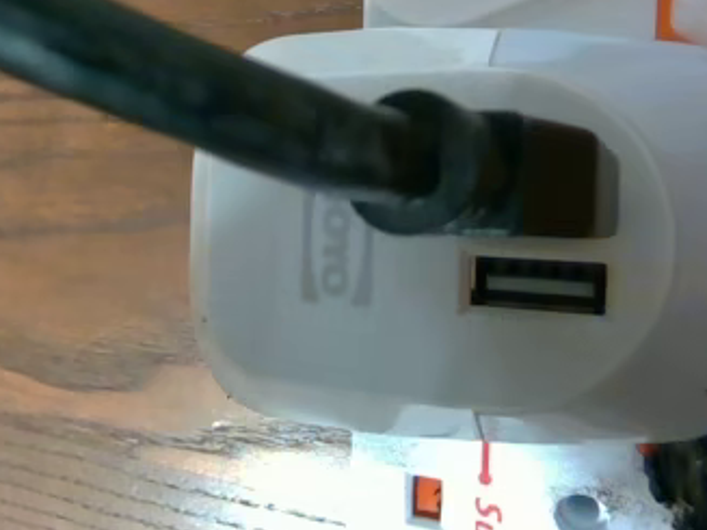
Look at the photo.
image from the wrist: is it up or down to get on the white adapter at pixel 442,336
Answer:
Up
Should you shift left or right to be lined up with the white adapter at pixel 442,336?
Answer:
Right
